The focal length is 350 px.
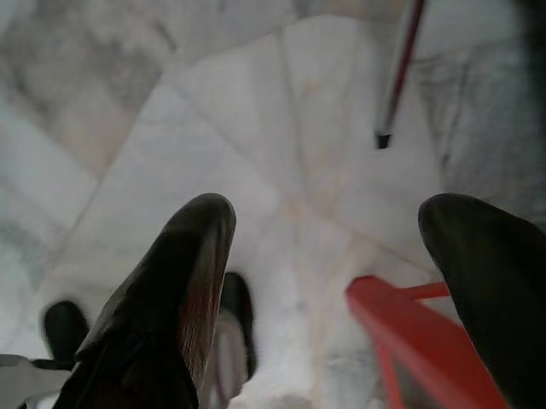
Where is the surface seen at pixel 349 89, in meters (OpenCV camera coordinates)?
(0.145, -0.209, 0.647)

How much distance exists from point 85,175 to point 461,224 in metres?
0.685

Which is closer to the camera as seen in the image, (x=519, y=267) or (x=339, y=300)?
(x=519, y=267)

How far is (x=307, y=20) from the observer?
65.4 cm

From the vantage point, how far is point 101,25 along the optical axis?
2.147 ft

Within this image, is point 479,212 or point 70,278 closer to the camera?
point 479,212

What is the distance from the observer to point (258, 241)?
634mm

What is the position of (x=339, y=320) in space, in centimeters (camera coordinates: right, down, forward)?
(12.2, 22.1, 62.6)

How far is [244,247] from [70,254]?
322mm

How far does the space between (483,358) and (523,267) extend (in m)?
0.025

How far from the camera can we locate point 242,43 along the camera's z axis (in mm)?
652

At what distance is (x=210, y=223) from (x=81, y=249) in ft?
2.139

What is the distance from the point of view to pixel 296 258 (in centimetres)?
63.2

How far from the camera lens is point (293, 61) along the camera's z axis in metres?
0.650

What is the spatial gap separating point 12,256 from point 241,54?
0.568 meters

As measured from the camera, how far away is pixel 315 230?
0.634m

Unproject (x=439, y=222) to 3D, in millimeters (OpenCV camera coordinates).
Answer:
(44, 6, 91)

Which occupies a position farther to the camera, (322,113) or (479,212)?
(322,113)

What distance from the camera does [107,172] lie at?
25.17 inches

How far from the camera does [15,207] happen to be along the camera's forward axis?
636 millimetres

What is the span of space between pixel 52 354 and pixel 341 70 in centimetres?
73.8
